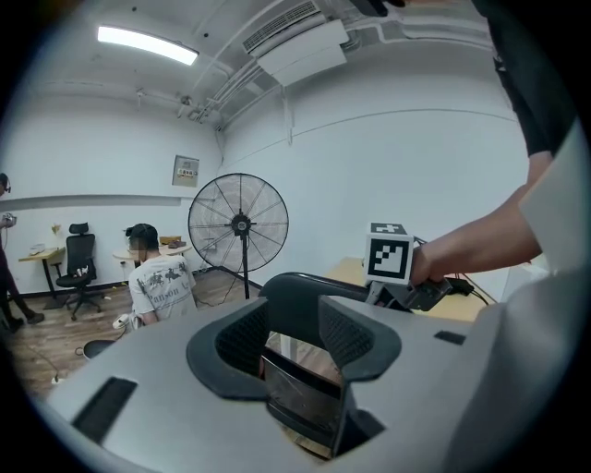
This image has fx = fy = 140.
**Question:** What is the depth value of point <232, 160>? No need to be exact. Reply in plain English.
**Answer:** Roughly 237 cm.

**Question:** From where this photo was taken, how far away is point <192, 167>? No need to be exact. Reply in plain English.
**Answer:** Maybe 215 cm.

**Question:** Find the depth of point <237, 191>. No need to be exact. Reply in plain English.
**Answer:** It's 101 cm away.

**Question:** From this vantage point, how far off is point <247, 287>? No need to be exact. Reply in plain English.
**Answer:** Maybe 122 cm.

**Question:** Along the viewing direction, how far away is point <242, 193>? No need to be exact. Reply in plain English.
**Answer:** Roughly 103 cm from the viewpoint.

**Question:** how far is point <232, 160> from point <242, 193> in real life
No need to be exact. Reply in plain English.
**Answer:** Roughly 193 cm in a straight line.

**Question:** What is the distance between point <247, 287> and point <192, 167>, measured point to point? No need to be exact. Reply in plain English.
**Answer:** Roughly 253 cm.

